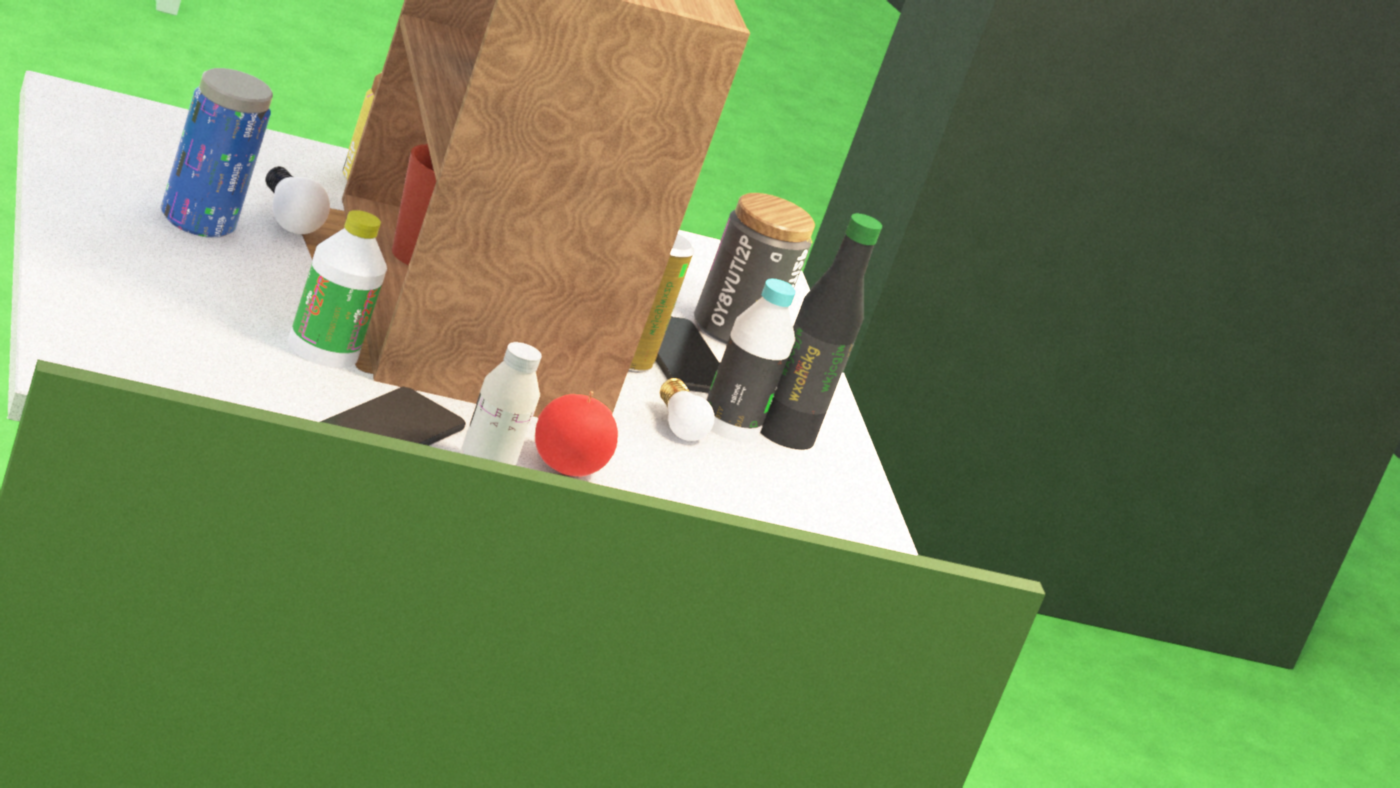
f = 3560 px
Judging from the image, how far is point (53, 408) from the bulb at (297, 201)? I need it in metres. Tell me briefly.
Around 0.68 meters.
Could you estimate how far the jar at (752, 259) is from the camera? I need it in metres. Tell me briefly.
Close to 3.50 meters.
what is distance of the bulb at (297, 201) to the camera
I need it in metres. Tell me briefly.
Around 3.40 meters.
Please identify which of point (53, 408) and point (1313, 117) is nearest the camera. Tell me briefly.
I'd say point (53, 408).
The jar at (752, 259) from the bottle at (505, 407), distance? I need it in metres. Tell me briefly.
It's about 0.50 meters.
